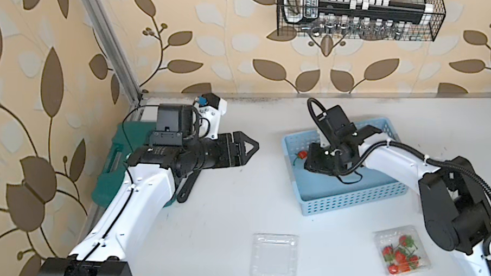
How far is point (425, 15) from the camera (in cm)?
85.2
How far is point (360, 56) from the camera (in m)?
1.158
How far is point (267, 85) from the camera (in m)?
1.245
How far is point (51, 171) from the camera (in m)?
0.887
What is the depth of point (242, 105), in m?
1.225
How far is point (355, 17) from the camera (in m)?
0.883
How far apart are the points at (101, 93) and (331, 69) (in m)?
0.672
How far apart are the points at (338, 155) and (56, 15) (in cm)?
72.2
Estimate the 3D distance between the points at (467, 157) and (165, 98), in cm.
90.7
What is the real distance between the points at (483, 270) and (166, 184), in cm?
50.8
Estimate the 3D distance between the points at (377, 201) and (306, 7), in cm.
49.2
